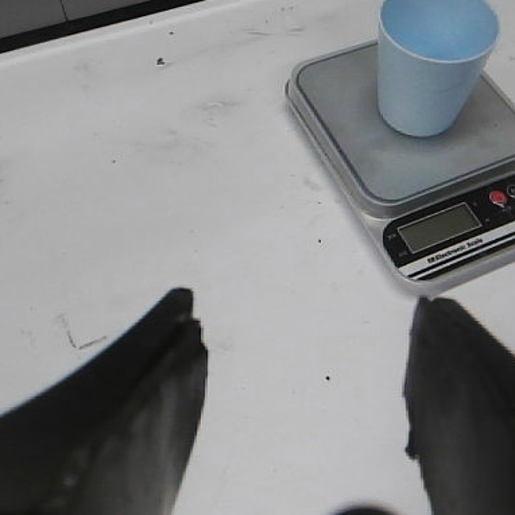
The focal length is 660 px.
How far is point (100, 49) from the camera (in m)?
0.55
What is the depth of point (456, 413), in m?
0.10
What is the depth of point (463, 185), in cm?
45.0
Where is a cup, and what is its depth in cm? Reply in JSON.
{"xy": [436, 27], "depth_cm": 45.1}
